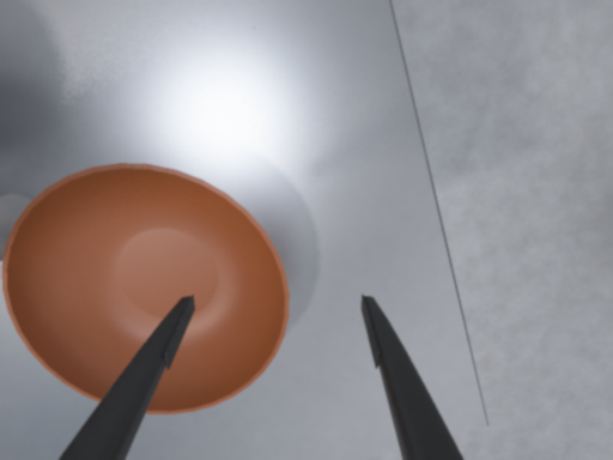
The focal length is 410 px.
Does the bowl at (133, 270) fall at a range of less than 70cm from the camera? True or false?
true
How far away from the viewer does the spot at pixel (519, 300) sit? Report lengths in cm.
131.1cm
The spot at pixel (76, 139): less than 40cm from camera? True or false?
true
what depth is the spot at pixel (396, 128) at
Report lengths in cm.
27.2cm
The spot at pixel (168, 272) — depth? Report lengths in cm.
29.8cm
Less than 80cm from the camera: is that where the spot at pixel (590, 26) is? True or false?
false
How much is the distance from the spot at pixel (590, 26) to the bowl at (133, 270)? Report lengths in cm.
126.3cm
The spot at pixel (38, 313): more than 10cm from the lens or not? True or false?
true
